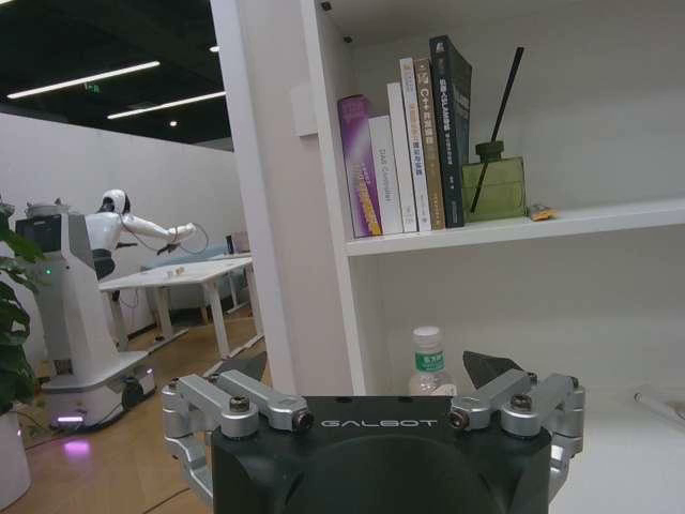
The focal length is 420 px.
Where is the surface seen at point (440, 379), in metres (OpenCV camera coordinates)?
(0.140, 0.170, 0.610)

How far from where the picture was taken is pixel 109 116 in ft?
19.402

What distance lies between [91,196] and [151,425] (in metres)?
2.636

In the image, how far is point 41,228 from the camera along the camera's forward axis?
2.378 metres

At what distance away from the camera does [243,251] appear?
4940 millimetres

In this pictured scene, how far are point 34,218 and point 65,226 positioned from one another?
179 mm

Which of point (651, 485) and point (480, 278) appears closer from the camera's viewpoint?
point (651, 485)

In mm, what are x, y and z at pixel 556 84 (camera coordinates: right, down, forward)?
(358, -300, 703)

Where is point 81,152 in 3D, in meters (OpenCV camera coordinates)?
(-2.539, -1.064, 4.045)

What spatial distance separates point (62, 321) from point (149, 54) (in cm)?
469.9

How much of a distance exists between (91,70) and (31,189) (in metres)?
3.397

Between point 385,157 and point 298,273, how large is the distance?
35.6 centimetres

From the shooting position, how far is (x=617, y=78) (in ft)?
2.236

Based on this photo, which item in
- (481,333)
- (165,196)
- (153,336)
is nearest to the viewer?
(481,333)

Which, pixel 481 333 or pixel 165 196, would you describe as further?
pixel 165 196

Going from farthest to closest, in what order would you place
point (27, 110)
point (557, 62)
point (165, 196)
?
point (27, 110) → point (165, 196) → point (557, 62)

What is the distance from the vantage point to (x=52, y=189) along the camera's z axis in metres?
3.704

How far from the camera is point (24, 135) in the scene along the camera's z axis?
11.577 feet

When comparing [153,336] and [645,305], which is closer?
[645,305]

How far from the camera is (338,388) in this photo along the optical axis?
89.8cm

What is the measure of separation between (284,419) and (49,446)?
2985 millimetres

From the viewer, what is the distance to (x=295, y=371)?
915 millimetres

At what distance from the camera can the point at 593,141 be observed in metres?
0.705
